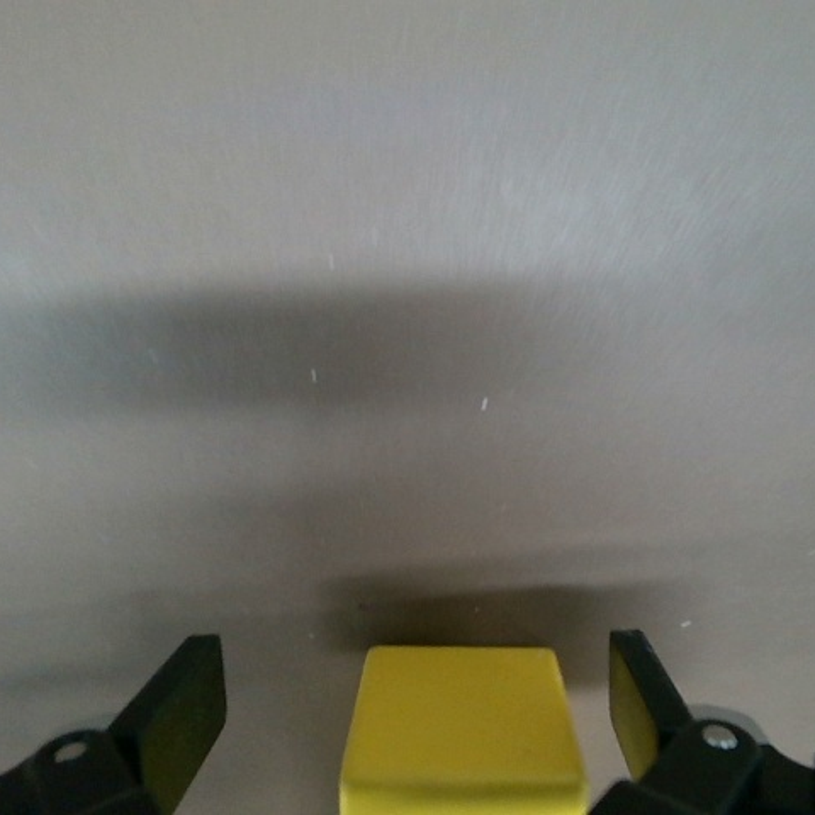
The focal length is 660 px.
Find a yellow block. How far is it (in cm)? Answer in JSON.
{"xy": [462, 730], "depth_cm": 14.1}
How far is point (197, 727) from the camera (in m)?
0.134
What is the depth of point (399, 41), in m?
0.148
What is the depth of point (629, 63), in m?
0.149
